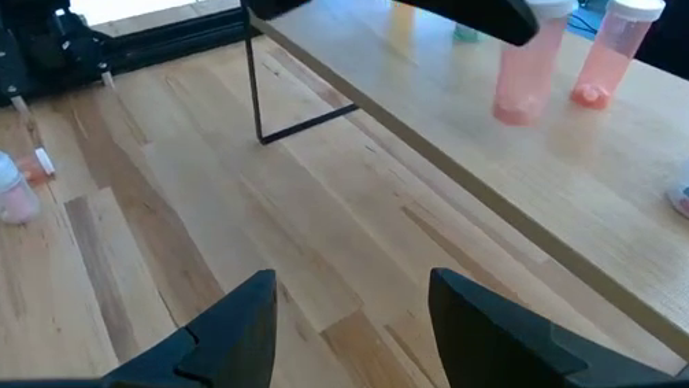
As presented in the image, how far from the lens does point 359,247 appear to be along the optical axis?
1.272ft

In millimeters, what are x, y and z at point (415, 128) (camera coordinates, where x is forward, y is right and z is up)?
(266, 41, 38)

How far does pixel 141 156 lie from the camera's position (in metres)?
0.465

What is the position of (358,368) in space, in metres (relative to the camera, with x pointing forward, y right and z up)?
(0.307, 0.009, -0.122)

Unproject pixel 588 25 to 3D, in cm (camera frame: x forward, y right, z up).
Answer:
(278.9, 146.5, 101.4)

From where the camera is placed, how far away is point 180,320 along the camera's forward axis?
32.6cm

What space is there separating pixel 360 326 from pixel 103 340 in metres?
0.190

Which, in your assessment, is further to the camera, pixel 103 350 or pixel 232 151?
pixel 232 151

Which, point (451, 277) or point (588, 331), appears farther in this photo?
point (588, 331)

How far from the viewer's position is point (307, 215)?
0.411m

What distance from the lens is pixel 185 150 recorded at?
0.476m

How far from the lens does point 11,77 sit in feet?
1.698

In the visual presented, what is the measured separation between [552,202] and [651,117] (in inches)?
4.49

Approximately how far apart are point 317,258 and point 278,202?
7.7cm

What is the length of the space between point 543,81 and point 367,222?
0.206m

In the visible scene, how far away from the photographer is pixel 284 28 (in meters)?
0.360

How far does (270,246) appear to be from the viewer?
1.256 ft

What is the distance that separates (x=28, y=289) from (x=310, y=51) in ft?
0.962

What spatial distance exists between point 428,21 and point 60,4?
0.442m

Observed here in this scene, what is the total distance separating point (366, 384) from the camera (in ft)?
0.981

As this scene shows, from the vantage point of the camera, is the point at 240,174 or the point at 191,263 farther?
the point at 240,174

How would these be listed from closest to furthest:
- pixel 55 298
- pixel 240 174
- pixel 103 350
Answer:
1. pixel 103 350
2. pixel 55 298
3. pixel 240 174

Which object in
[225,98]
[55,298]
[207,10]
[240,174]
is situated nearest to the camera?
[55,298]
